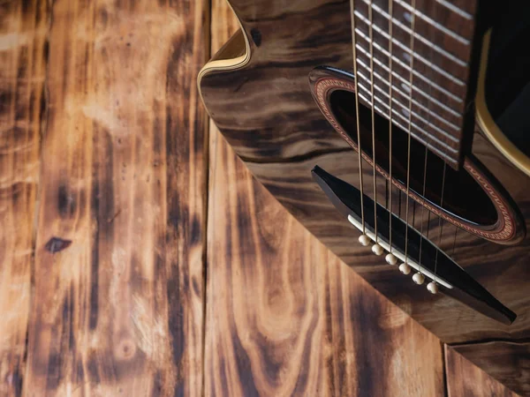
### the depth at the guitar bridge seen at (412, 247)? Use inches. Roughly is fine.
Roughly 21in.

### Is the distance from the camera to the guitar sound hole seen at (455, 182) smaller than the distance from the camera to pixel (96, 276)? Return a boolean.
True

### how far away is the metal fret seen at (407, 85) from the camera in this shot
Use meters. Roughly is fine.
Roughly 0.43m.

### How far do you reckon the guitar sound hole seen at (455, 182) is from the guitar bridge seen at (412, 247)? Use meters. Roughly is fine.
Roughly 0.06m.

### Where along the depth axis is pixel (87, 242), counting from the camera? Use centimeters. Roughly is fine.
Roughly 67cm.

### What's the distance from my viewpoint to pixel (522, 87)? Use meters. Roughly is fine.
Roughly 0.43m.

